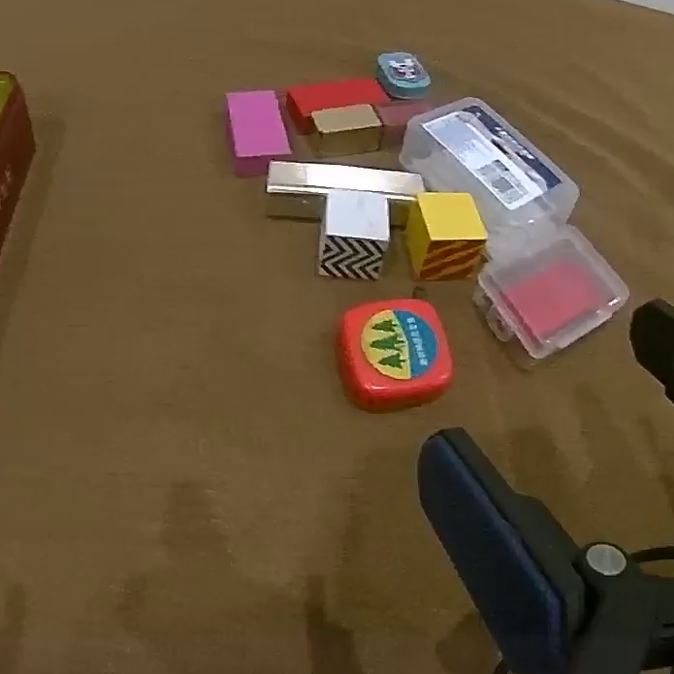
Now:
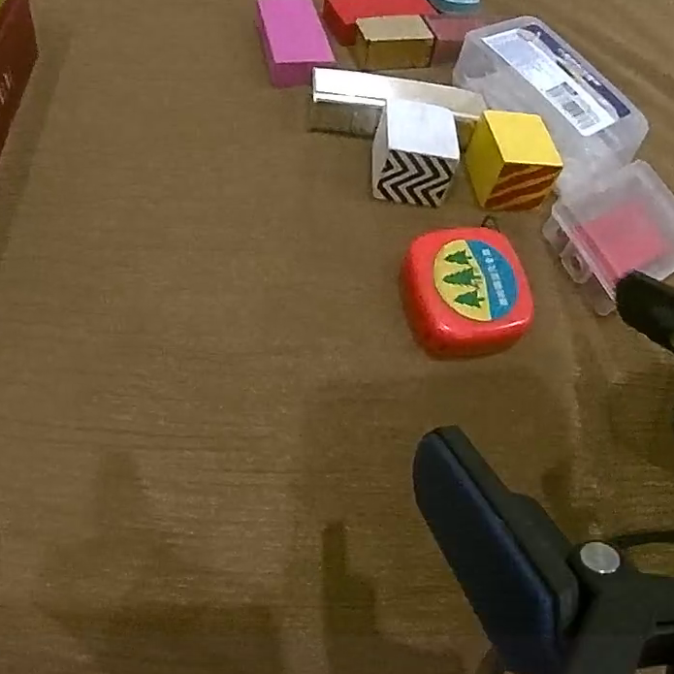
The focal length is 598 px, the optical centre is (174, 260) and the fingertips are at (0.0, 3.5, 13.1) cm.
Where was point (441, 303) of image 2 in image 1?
[367, 365]
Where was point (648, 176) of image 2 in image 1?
[578, 239]
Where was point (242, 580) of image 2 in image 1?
[211, 607]
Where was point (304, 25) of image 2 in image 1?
[266, 120]
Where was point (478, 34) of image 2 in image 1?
[420, 119]
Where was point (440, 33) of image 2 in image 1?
[389, 119]
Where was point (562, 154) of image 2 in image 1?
[489, 227]
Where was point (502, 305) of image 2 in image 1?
[422, 365]
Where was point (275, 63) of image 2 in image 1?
[238, 157]
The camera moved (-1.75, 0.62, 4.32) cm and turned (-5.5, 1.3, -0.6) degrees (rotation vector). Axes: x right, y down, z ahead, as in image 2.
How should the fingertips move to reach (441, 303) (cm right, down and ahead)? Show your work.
Same point in image 1: (367, 365)
Lens distortion: too large to triangulate
Depth ≈ 18.0 cm
Right of the camera ≈ 8.6 cm
Down from the camera ≈ 1.4 cm
From the fingertips = (right, down, depth) - fingertips = (8.6, 1.4, 18.0) - (0.0, 3.5, 13.1) = (8.6, -2.1, 4.9) cm
Would the fingertips close on that exact spot? no
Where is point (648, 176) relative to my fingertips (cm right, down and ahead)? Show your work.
Same point in image 1: (578, 239)
Lens distortion: too large to triangulate
Depth ≈ 19.8 cm
Right of the camera ≈ 20.6 cm
Down from the camera ≈ -3.7 cm
From the fingertips = (right, down, depth) - fingertips = (20.6, -3.7, 19.8) - (0.0, 3.5, 13.1) = (20.6, -7.2, 6.7) cm
Would the fingertips close on that exact spot? no
